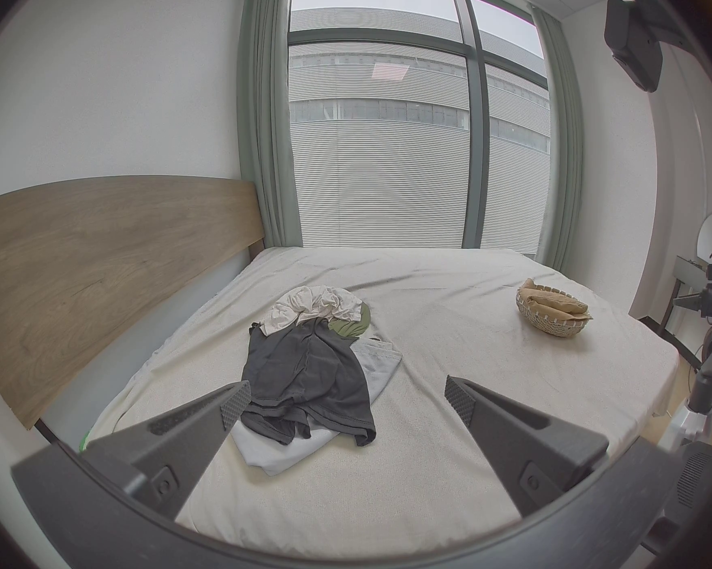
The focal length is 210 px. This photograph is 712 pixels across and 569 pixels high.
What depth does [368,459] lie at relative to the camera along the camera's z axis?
279 millimetres

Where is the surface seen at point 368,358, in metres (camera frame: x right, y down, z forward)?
(0.031, 0.170, 0.471)

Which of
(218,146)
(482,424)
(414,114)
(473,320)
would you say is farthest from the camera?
(414,114)

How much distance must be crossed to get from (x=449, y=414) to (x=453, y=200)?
1.57 metres

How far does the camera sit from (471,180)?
1.42 meters

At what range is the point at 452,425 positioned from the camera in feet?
1.08

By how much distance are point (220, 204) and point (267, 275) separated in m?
0.42

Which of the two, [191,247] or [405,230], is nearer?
[191,247]

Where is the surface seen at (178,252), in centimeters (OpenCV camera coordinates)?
(-60.5, -10.5, 57.3)

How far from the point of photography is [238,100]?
0.96 m

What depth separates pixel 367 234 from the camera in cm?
154.2

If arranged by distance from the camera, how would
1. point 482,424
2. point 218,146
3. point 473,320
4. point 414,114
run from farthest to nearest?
point 414,114
point 218,146
point 473,320
point 482,424

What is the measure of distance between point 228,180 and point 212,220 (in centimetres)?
28.8

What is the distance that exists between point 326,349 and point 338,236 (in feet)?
3.88

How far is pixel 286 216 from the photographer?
132.4cm

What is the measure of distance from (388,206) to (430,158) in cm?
49.3

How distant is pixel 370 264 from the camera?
43.69 inches

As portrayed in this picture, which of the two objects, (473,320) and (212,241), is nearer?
(473,320)

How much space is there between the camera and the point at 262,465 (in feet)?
0.74

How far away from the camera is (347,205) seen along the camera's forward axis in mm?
1457

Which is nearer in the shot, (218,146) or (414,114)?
(218,146)

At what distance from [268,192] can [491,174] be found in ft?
5.32

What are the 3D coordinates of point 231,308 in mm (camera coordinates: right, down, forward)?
(-432, 86, 661)
